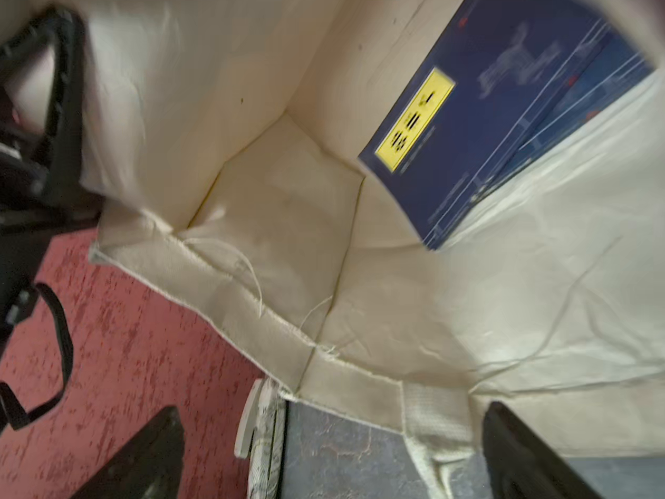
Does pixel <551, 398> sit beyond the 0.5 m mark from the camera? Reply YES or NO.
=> NO.
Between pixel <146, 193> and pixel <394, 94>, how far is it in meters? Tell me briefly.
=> Around 0.249 m.
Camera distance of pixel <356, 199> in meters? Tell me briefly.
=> Roughly 0.370 m from the viewpoint.
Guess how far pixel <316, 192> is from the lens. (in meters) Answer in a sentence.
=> It's roughly 0.334 m from the lens.
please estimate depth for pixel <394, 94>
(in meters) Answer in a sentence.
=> Its depth is about 0.343 m.
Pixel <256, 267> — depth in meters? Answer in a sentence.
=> I'd estimate 0.225 m.
